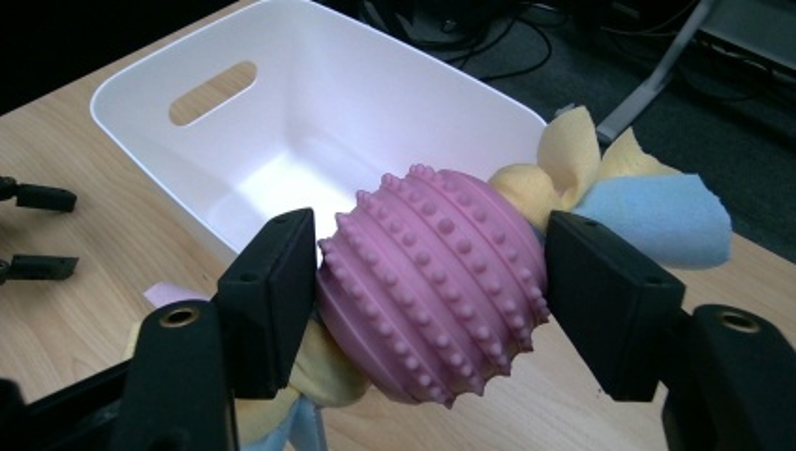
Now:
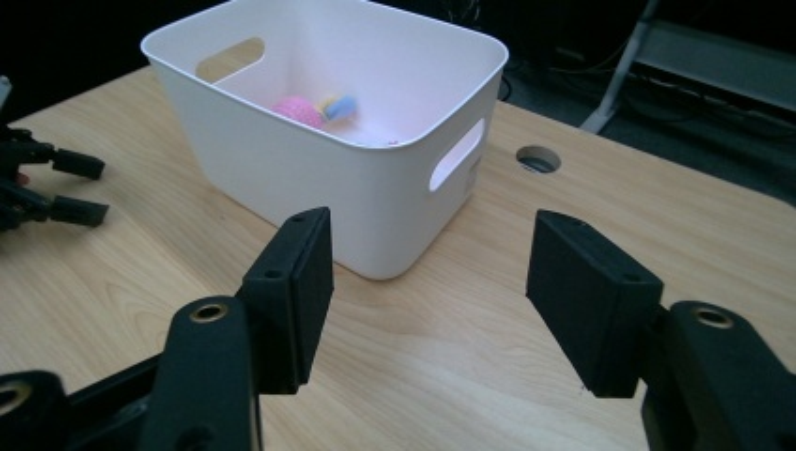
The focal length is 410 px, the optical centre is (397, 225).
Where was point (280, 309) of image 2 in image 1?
on the gripper
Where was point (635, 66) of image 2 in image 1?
[699, 34]
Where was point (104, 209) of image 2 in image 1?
[73, 262]
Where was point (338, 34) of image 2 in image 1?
[345, 62]
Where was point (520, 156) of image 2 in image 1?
hidden
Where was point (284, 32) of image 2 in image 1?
[280, 52]
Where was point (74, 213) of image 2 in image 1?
[36, 272]
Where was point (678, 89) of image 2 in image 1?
[743, 60]
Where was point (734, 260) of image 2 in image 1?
out of view
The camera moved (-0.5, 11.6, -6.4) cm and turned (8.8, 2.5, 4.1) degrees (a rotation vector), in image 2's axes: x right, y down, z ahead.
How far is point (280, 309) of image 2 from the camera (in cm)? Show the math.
Match in image 1: it moves with the camera, so can't triangulate
Estimated depth ≈ 7.2 cm
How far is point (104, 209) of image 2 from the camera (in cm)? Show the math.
Match in image 1: (73, 262)
Lens distortion: small
With the camera's turn undone = (73, 262) rotated by (-8.8, -2.5, -4.1) degrees = (38, 355)
Parallax in y = 355 − 209 = 146 px
Pixels from centre = 355 − 225 = 130 px
Depth = (focal length × move down − pixels from centre × move ahead) ÷ parallax = (410 × 11.6 − 130 × (-6.4)) ÷ 146 = (4756 − (-832)) ÷ 146 = 5588 ÷ 146 = 38.3 cm
